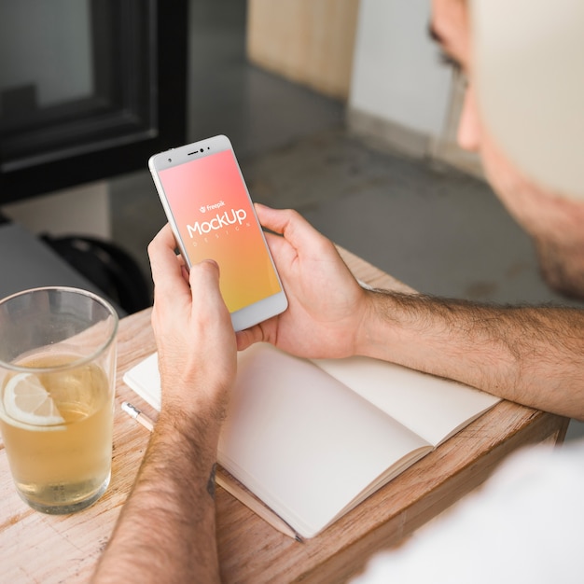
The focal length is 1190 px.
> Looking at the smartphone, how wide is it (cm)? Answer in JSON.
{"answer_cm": 6.4}
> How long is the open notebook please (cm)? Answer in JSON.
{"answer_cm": 24.9}
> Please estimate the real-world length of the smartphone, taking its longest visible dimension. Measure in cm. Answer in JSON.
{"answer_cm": 14.6}
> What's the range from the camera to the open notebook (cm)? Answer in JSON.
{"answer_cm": 82.3}
